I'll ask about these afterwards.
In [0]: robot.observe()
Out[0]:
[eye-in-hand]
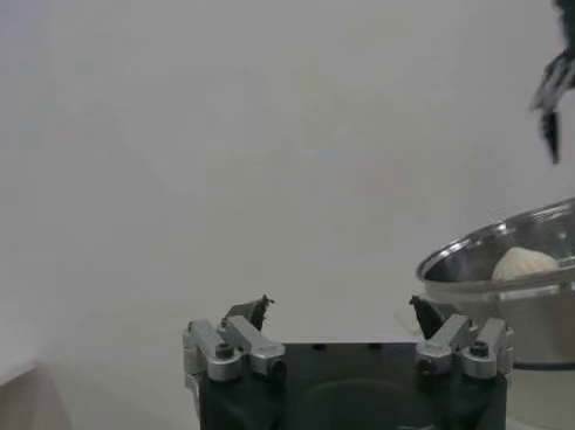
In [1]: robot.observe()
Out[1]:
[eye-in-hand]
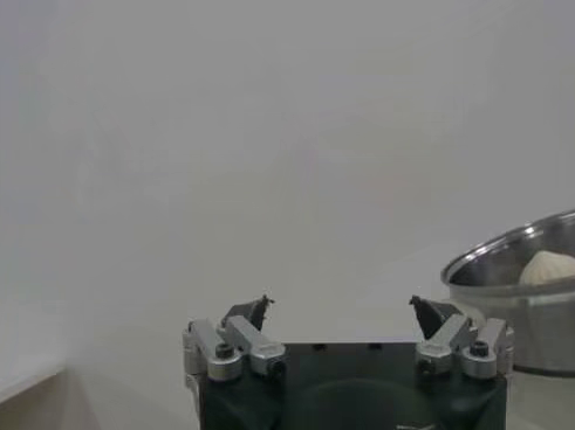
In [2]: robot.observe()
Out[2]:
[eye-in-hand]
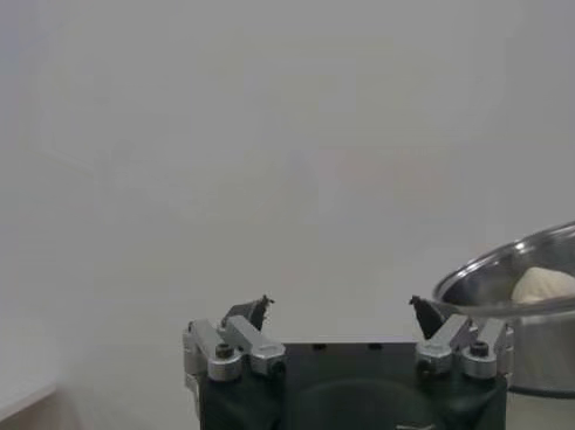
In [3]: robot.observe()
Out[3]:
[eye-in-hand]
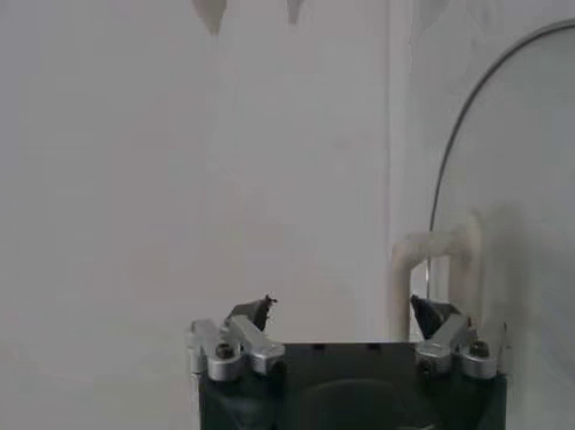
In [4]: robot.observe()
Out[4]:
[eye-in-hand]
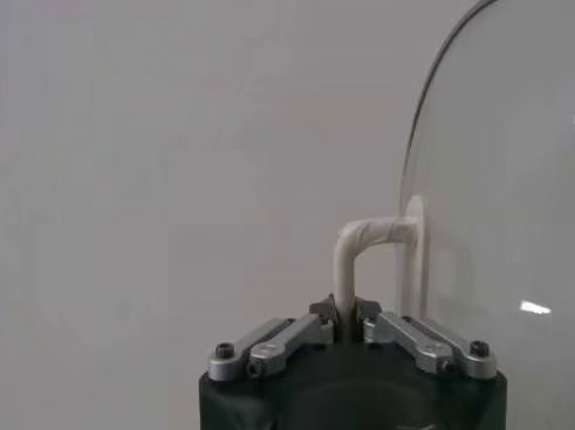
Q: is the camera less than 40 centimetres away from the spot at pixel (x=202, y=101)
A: no
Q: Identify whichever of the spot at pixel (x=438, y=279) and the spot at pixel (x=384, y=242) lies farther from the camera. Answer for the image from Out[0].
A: Farther: the spot at pixel (x=384, y=242)
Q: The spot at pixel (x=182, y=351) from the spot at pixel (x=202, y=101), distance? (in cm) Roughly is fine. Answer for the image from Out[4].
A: Roughly 37 centimetres.
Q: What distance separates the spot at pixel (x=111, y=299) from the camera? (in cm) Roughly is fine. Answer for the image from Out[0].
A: That's 68 centimetres.
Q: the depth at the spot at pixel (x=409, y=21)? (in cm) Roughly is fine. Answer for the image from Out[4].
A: I'd estimate 45 centimetres.
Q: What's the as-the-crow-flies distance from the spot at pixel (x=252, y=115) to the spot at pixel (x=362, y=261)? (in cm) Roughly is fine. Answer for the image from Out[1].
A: Somewhere around 31 centimetres.
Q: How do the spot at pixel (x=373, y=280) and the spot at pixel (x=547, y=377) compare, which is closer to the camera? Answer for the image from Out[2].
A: Looks like the spot at pixel (x=547, y=377).
